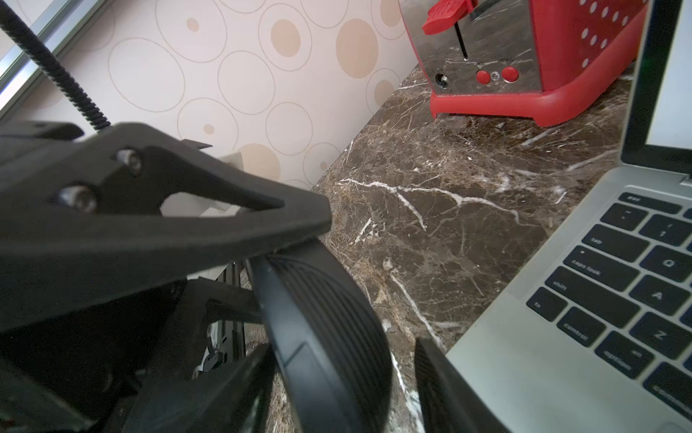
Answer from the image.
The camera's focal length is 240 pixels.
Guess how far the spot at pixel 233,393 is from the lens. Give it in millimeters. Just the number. 67
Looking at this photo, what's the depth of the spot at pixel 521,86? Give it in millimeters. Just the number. 228
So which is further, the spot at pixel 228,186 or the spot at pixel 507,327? spot at pixel 507,327
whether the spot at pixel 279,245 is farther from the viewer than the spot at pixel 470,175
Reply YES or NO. NO
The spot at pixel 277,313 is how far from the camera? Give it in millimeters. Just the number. 65
